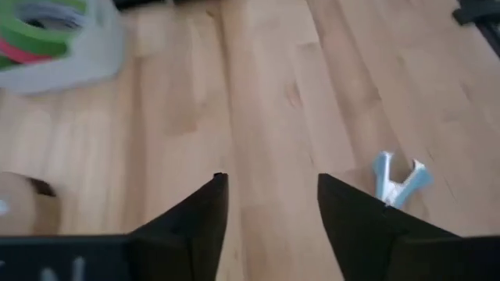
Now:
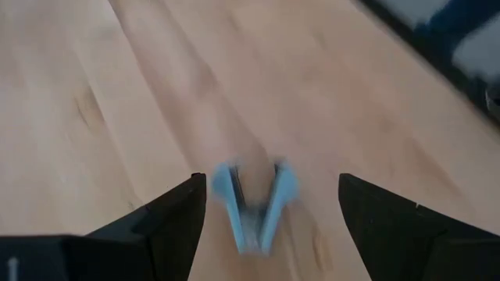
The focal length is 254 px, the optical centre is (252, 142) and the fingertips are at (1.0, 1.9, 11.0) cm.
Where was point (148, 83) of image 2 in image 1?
[333, 89]
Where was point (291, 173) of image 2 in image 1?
[425, 170]
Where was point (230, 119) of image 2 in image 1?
[384, 126]
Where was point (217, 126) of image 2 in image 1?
[375, 128]
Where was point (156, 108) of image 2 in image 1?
[336, 107]
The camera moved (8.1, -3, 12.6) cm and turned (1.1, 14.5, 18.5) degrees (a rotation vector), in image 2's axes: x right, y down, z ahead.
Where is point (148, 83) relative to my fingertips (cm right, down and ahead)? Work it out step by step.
In image 1: (333, 89)
Lens distortion: small
Corrected for the turn = (333, 89) rotated by (-1.1, -14.5, -18.5) degrees = (248, 84)
Shift in x = 248 − 148 = 100 px
Pixels from centre = 248 − 252 = -4 px
Depth = (focal length × move right − pixels from centre × move ahead) ÷ shift = (254 × 8.1 − (-4) × 12.6) ÷ 100 = (2057.4 − (-50.4)) ÷ 100 = 2107.8 ÷ 100 = 21.1 cm
Right of the camera = (x − centre x) × depth ÷ focal length = (148 − 252) × 21.1 ÷ 254 = -8.6 cm
Down from the camera = (y − centre y) × depth ÷ focal length = (83 − 142) × 21.1 ÷ 254 = -4.9 cm
From the fingertips = (right, down, depth) − fingertips = (-8.6, -4.9, 21.1) − (1.0, 1.9, 11.0) = (-9.6, -6.8, 10.1) cm
Would closing now pinch that exact spot? no
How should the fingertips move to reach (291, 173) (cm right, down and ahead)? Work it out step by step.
In image 1: (425, 170)
Lens distortion: small
Corrected for the turn = (425, 170) rotated by (-1.1, -14.5, -18.5) degrees = (345, 131)
Shift in x = 345 − 291 = 54 px
Pixels from centre = 345 − 252 = 93 px
Depth = (focal length × move right − pixels from centre × move ahead) ÷ shift = (254 × 8.1 − 93 × 12.6) ÷ 54 = (2057.4 − 1171.8) ÷ 54 = 885.6 ÷ 54 = 16.4 cm
Right of the camera = (x − centre x) × depth ÷ focal length = (291 − 252) × 16.4 ÷ 254 = 2.5 cm
Down from the camera = (y − centre y) × depth ÷ focal length = (173 − 142) × 16.4 ÷ 254 = 2.0 cm
From the fingertips = (right, down, depth) − fingertips = (2.5, 2.0, 16.4) − (1.0, 1.9, 11.0) = (1.5, 0.1, 5.4) cm
Would closing now pinch that exact spot? no
